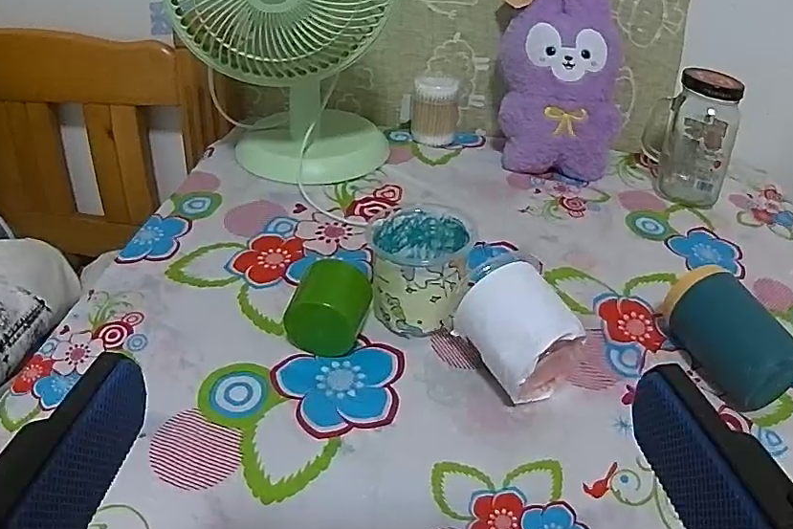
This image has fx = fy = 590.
Question: If you faced the camera, which of your ears, left or right, would be farther from the purple plush?
Answer: right

Question: If the green cup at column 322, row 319 and the purple plush were moved into a crowded drawer, which would need the smaller clear patch, the green cup or the purple plush?
Answer: the green cup

Question: If someone meant to list the purple plush and the green cup from left to right but mistakenly went right to left, which would they name first, the green cup or the purple plush?
Answer: the purple plush

Question: If the camera's far clipping plane were pulled steadily inward, which of the purple plush or the green cup would get clipped first?
Answer: the purple plush

Question: Someone ordered these by distance from the lens, farthest first: the purple plush, then the green cup. Is that correct or wrong?
Answer: correct

Question: If a gripper can open just wide enough to grasp the green cup, can it open wide enough to grasp the purple plush?
Answer: no

